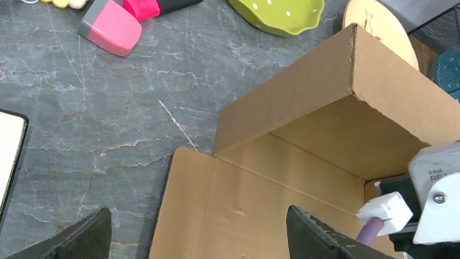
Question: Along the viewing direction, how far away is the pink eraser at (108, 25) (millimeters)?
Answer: 337 millimeters

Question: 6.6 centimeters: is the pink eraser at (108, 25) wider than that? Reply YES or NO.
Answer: NO

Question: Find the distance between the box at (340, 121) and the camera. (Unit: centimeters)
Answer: 35.8 centimeters

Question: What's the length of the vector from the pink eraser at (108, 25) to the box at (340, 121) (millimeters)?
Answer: 247 millimeters

